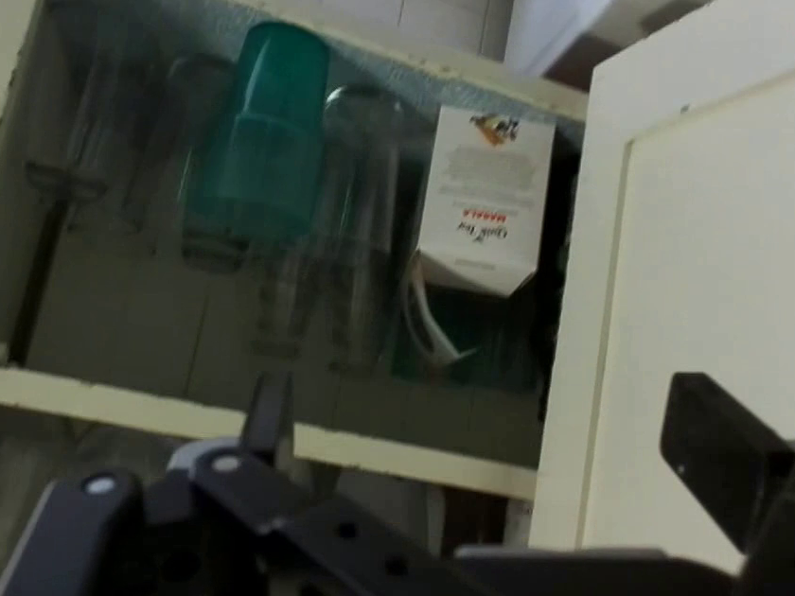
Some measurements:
width of the white box in scene - 10 centimeters
the white box length estimate - 14 centimeters
depth of the open cupboard door - 35 centimeters
